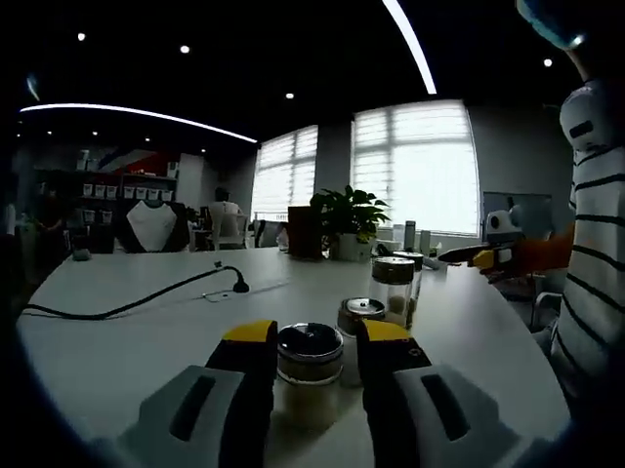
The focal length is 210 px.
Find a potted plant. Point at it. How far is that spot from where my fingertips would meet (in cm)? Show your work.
Where the fingertips would meet: at (314, 310), depth ~ 12.4 cm
Potted plant: at (350, 214), depth ~ 97.0 cm
Forward = object depth - fingertip depth = 97.0 - 12.4 = 84.6 cm
Right of the fingertips ~ 15.2 cm
Down from the fingertips ~ -13.0 cm
Distance = sqrt(forward**2 + right**2 + down**2) = sqrt(84.6**2 + 15.2**2 + (-13.0)**2) = 86.9 cm
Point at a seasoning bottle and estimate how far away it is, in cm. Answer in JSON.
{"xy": [392, 272], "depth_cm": 22.4}
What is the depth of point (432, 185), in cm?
217.9
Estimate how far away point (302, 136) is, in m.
3.493
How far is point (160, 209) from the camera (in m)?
0.905
